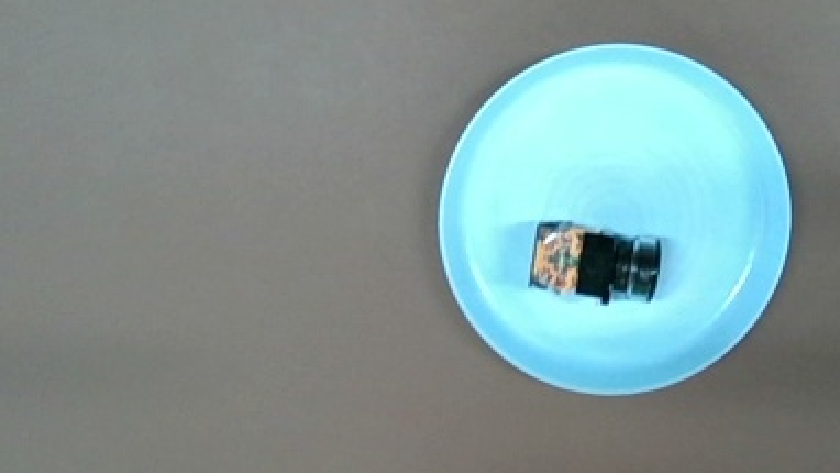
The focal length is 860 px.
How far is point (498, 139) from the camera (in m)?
0.45
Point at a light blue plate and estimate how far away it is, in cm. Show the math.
Position in the image: (623, 139)
Edge pixels: (440, 218), (790, 218)
Size in the image = 790 − 440 = 350 px
True size ≈ 18.5 cm
Depth = focal length × true size / size in the image = 860 × 18.5 / 350 = 45.5 cm
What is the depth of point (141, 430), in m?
0.50
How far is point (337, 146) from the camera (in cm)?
46.2
